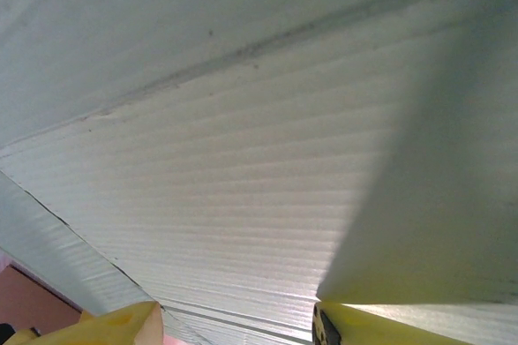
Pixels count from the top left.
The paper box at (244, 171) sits 4.5 cm from the gripper's fingertips.
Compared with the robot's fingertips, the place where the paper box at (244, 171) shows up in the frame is higher.
